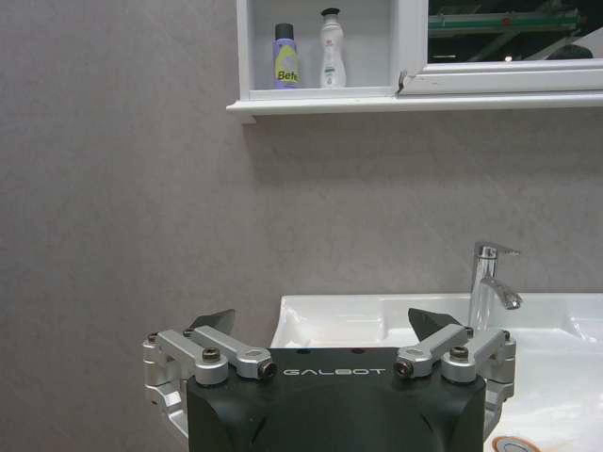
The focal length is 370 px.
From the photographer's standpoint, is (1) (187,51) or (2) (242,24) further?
(1) (187,51)

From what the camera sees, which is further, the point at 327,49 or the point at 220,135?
the point at 220,135

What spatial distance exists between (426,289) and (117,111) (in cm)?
74.2

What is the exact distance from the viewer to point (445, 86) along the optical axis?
2.024ft

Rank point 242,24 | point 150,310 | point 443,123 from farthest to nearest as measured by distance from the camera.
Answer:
point 150,310 → point 443,123 → point 242,24

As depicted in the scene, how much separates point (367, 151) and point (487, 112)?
246mm

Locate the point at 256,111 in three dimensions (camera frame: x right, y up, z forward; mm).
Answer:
(-79, 205, 636)

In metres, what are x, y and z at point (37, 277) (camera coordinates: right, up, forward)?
(-0.588, -0.104, 0.814)

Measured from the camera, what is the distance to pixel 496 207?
753 millimetres

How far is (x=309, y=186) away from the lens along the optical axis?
2.499ft

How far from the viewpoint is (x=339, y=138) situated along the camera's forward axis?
0.746 metres

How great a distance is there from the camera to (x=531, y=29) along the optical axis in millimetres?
642

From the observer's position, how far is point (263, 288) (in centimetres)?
79.7

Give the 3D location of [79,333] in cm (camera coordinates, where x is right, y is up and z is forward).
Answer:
(-50.3, -23.3, 82.9)

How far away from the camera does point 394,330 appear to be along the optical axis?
752mm

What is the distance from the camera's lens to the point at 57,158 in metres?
0.776

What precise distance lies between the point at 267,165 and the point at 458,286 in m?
0.474

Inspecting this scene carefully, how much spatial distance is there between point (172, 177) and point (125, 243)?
7.04 inches

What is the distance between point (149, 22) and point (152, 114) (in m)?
0.179

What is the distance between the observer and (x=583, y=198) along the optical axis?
2.444 feet

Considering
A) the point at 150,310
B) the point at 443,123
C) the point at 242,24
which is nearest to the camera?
the point at 242,24

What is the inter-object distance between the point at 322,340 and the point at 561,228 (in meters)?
0.540
